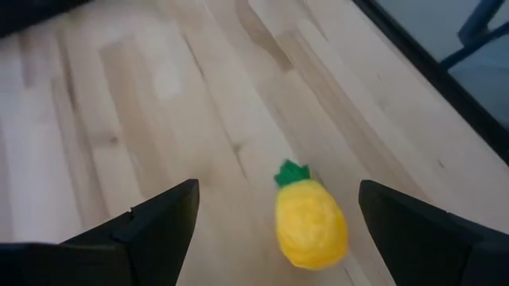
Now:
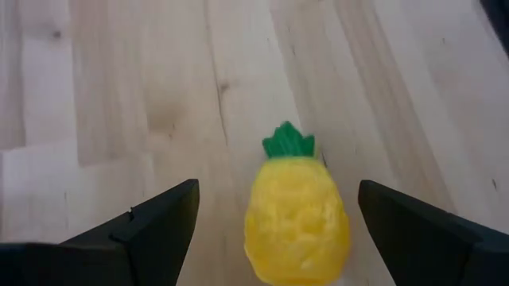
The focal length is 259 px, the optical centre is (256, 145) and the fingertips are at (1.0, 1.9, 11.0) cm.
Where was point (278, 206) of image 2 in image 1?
[294, 215]
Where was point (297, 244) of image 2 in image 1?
[313, 233]
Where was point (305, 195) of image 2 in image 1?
[309, 203]
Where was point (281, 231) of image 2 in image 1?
[299, 229]
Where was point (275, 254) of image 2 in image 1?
[300, 243]
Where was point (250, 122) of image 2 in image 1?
[262, 166]
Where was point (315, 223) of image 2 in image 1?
[319, 218]
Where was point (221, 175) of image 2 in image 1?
[251, 207]
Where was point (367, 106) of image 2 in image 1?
[340, 135]
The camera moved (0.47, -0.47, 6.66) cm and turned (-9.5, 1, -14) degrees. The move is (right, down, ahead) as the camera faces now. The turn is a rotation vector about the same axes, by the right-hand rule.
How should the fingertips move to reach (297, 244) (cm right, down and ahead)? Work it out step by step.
In image 1: (313, 233)
Lens distortion: small
Corrected for the turn = (313, 233) rotated by (9.5, -1, 14) degrees = (289, 197)
Parallax in y = 197 - 244 = -47 px
Pixels from centre = 197 - 145 = 52 px
Depth = (focal length × move down - pixels from centre × move ahead) / parallax = (259 × (-0.47) - 52 × 6.66) / (-47) = (-121.73 - 346.32) / (-47) = -468.05 / (-47) = 10.0 cm
Right of the camera = (x - centre x) × depth / focal length = (297 - 256) × 10.0 / 259 = 1.6 cm
Down from the camera = (y - centre y) × depth / focal length = (244 - 145) × 10.0 / 259 = 3.8 cm
From the fingertips = (right, down, depth) - fingertips = (1.6, 3.8, 10.0) - (1.0, 1.9, 11.0) = (0.6, 1.9, -1.0) cm
Would the fingertips close on that exact spot? maybe
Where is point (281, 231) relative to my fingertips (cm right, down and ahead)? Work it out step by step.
In image 1: (299, 229)
Lens distortion: small
Corrected for the turn = (299, 229) rotated by (9.5, -1, 14) degrees = (277, 191)
Parallax in y = 191 - 231 = -40 px
Pixels from centre = 191 - 145 = 46 px
Depth = (focal length × move down - pixels from centre × move ahead) / parallax = (259 × (-0.47) - 46 × 6.66) / (-40) = (-121.73 - 306.36) / (-40) = -428.09 / (-40) = 10.7 cm
Right of the camera = (x - centre x) × depth / focal length = (281 - 256) × 10.7 / 259 = 1.0 cm
Down from the camera = (y - centre y) × depth / focal length = (231 - 145) × 10.7 / 259 = 3.6 cm
From the fingertips = (right, down, depth) - fingertips = (1.0, 3.6, 10.7) - (1.0, 1.9, 11.0) = (0.0, 1.7, -0.3) cm
Would the fingertips close on that exact spot? maybe
